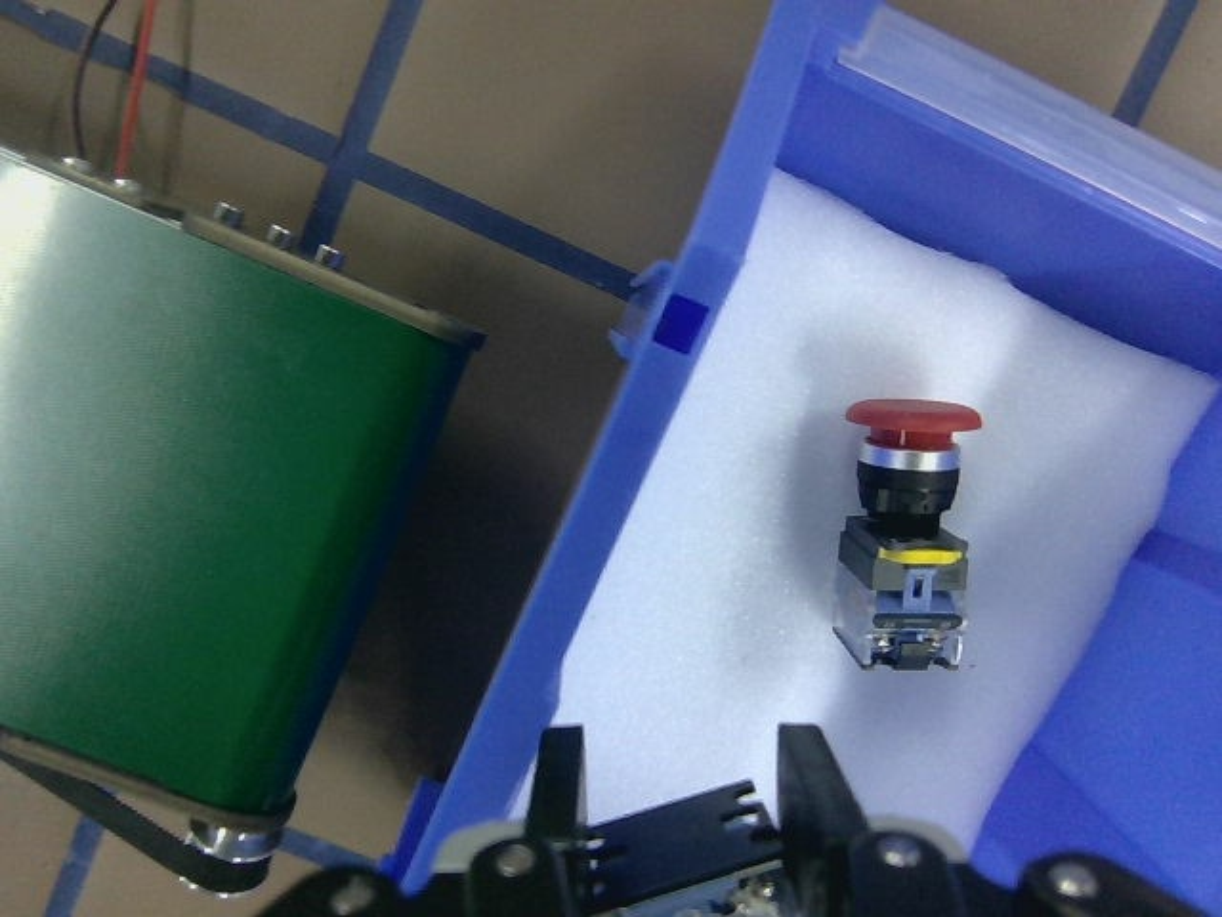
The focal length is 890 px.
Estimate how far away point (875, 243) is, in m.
0.280
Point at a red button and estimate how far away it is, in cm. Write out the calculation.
Location: (902, 421)
Edges: (863, 425), (982, 425)
Span in pixels = 982 - 863 = 119 px
Actual span: about 3.5 cm
Distance = focal length * actual span / span in pixels = 890 * 3.5 / 119 = 26.2 cm
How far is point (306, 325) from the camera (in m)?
0.236
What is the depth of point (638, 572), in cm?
29.4
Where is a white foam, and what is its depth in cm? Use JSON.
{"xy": [707, 648], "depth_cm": 30.0}
